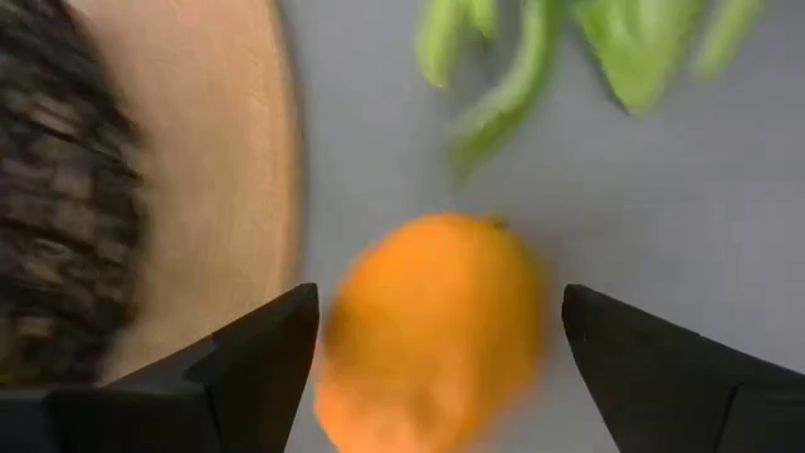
Prompt: Can you tell how far the orange fruit at (428, 334) is from the camera in mm? Reply in plain English.
Response: That's 93 mm.

